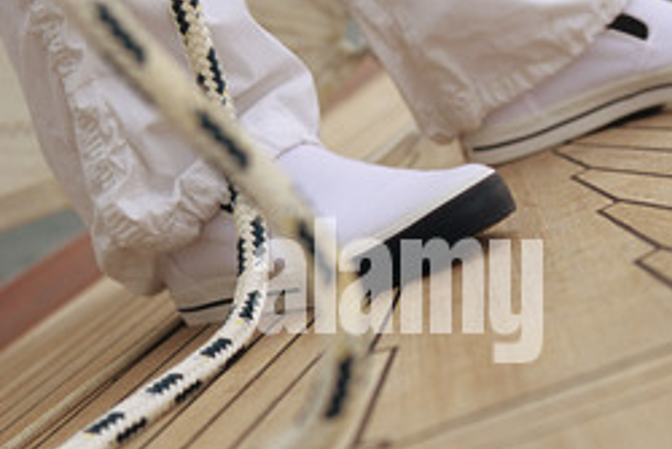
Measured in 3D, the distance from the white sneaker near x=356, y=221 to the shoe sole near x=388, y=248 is 1.2 inches.
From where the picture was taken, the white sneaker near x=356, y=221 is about 38.8 inches away.
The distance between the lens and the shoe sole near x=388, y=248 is 38.7 inches.
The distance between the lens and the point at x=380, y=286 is 39.0 inches.
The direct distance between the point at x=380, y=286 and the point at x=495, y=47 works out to 13.8 inches.
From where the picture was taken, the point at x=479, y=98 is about 49.7 inches away.
